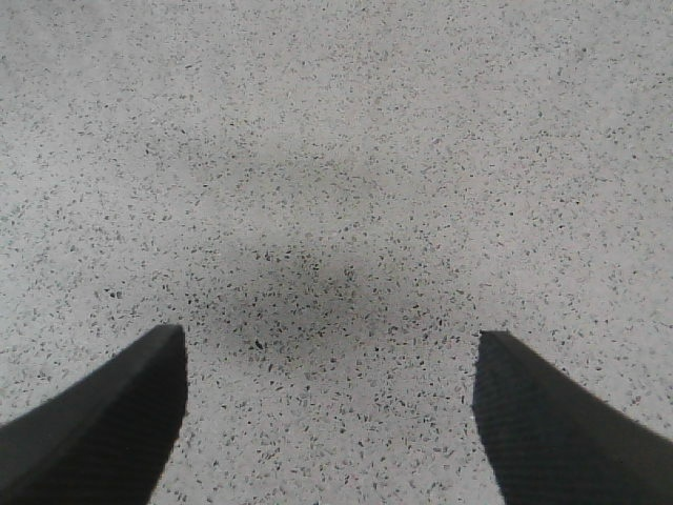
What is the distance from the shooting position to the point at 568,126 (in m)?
0.334

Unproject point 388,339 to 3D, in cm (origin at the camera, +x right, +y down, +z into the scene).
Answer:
(3.0, 5.3, 27.7)

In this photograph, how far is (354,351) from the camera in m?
0.275

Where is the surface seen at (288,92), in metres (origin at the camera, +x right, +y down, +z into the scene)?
(-0.029, -0.098, 0.344)

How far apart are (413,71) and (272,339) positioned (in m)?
0.203

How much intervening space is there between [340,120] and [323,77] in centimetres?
3.7

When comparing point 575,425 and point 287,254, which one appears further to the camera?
point 287,254

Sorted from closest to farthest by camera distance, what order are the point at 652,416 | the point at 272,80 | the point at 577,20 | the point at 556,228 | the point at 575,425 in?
the point at 575,425 < the point at 652,416 < the point at 556,228 < the point at 272,80 < the point at 577,20

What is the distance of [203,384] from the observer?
0.268 m

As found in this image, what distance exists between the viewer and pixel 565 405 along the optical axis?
83 mm

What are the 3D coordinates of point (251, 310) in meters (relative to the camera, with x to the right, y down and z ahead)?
(-0.044, 0.039, 0.283)

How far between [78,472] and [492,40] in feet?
1.210

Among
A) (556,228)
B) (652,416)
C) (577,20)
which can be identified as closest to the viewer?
(652,416)

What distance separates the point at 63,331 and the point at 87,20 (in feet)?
0.738

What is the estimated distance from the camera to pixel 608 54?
359 mm

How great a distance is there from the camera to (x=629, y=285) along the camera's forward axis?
0.290 metres

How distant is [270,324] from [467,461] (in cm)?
12.0

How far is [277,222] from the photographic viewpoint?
305mm

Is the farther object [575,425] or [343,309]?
[343,309]

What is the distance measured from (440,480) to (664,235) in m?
0.191

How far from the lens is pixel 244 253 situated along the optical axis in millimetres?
297

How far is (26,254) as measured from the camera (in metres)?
0.296

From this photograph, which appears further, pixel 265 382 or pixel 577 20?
pixel 577 20
